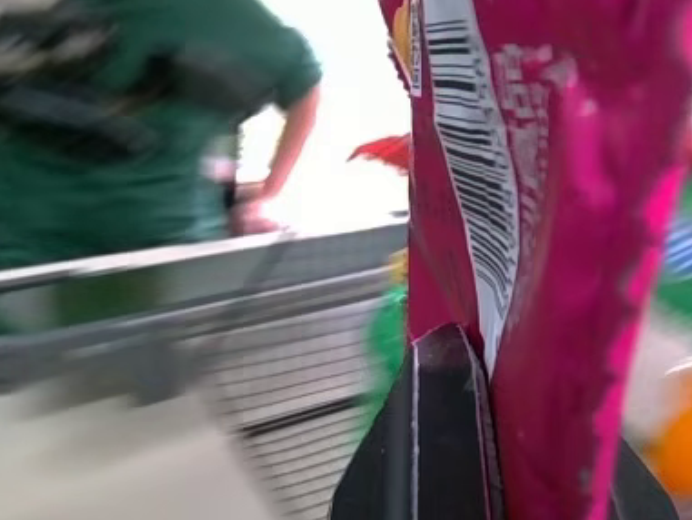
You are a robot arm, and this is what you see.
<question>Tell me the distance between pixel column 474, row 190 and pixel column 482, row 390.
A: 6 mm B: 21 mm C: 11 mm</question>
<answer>B</answer>
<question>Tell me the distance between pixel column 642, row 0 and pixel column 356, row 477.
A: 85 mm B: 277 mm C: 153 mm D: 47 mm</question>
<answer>D</answer>
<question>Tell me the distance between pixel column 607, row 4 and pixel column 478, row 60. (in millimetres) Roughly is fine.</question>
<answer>17 mm</answer>
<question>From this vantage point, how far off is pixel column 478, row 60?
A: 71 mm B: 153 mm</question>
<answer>A</answer>
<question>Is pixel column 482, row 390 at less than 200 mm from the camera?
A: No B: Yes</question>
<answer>B</answer>
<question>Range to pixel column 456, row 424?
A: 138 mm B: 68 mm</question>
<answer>B</answer>
